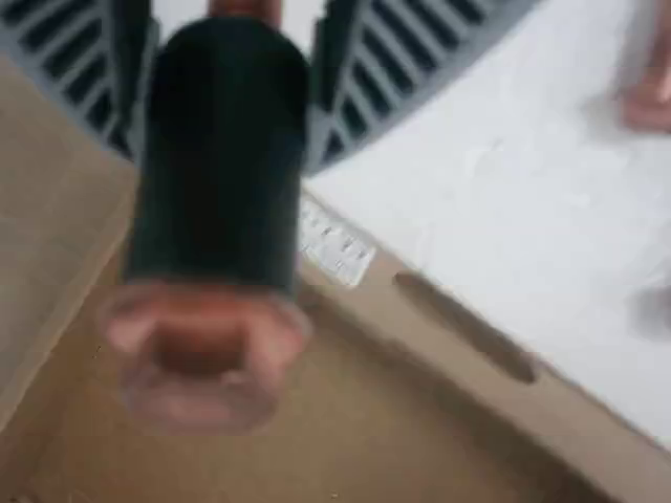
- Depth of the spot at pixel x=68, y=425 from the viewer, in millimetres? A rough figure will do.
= 243
